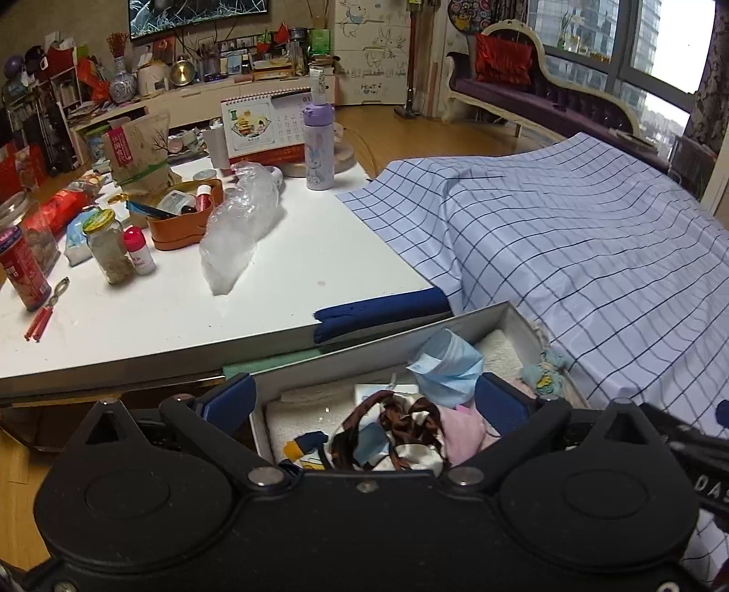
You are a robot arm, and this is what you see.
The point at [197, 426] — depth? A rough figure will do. It's about 7 centimetres away.
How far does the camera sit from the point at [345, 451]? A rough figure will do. Depth: 30 centimetres.
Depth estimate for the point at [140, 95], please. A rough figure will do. Around 182 centimetres.
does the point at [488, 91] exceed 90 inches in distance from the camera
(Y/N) N
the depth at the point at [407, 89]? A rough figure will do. Roughly 221 centimetres from the viewpoint.
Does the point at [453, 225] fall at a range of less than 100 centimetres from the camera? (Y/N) Y
